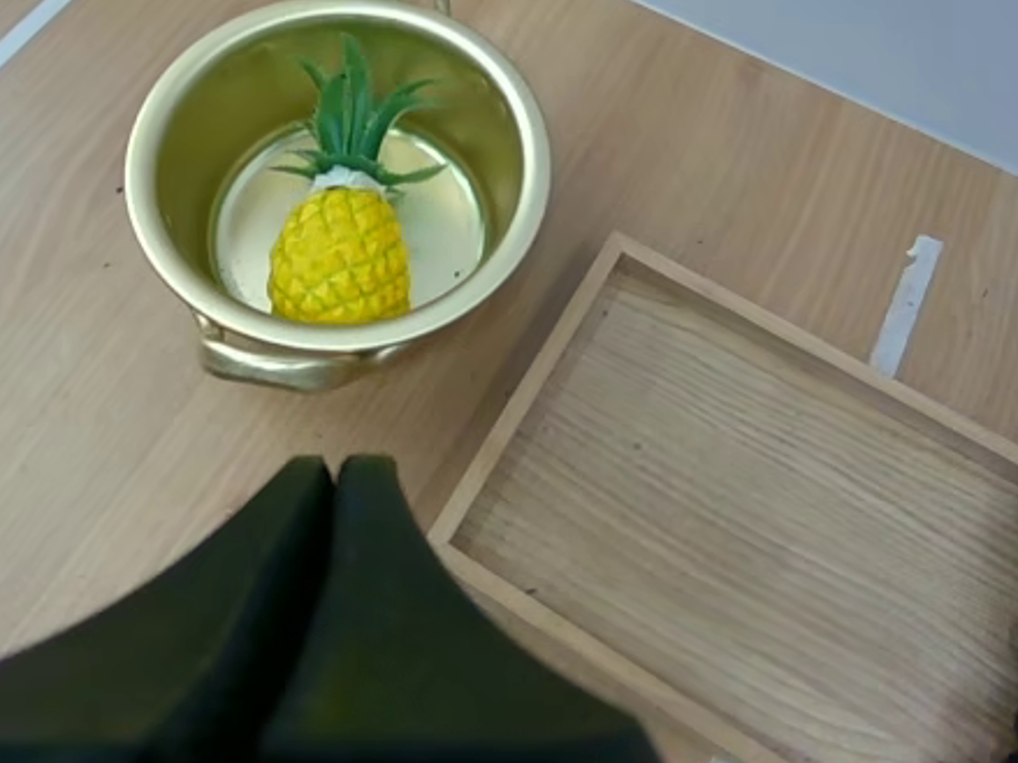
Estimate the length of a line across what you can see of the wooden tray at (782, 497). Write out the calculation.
Actual size ≈ 15.7 cm
Opposite edges: (677, 719), (864, 367)
Size in pixels = sqrt((864 - 677)^2 + (719 - 367)^2) = 399 px
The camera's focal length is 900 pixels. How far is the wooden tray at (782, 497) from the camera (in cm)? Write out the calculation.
Depth = focal length * actual size / size in pixels = 900 * 15.7 / 399 = 35.4 cm
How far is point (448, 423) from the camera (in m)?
0.38
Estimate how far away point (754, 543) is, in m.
0.35
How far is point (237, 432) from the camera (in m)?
0.37
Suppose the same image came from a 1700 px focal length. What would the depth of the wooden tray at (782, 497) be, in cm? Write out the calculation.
Depth = focal length * actual size / size in pixels = 1700 * 15.7 / 399 = 66.9 cm
